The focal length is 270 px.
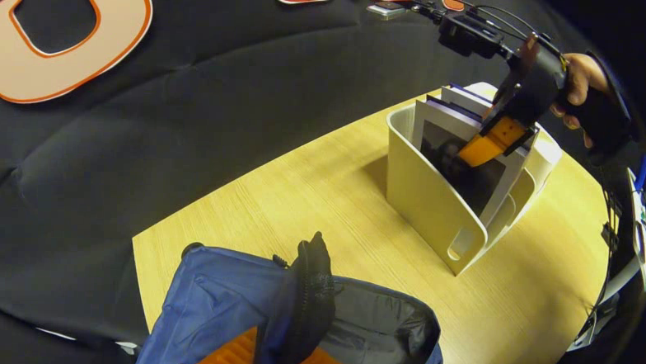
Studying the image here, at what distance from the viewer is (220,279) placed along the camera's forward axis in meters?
0.301

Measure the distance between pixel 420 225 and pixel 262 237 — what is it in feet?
0.944

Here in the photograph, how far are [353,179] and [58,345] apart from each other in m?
0.793

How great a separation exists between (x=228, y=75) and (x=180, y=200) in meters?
0.330

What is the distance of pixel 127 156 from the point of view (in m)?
0.365

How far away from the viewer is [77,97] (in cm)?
23.5

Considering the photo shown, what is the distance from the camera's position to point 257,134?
0.528m

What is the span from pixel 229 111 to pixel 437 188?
0.369 m

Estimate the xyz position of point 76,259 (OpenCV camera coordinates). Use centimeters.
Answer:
(-51.5, 16.4, 35.1)

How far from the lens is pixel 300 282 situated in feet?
0.422

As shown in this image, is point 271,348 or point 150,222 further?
point 150,222

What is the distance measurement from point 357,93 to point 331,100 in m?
0.077

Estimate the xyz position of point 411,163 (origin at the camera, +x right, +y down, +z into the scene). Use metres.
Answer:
(0.134, -0.035, 0.383)

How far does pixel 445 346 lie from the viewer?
0.292 meters

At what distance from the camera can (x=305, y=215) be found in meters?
0.498

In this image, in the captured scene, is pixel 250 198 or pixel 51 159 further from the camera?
pixel 250 198

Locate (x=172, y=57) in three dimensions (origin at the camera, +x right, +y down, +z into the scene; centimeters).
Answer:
(-19.8, -21.9, 30.0)

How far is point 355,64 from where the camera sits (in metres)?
0.530

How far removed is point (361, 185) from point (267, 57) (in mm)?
331

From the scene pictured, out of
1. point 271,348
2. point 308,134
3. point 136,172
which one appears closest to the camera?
point 271,348

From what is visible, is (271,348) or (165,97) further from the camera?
(165,97)

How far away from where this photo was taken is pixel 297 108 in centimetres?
54.1

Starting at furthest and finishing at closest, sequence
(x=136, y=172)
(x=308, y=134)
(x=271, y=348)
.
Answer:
(x=308, y=134), (x=136, y=172), (x=271, y=348)
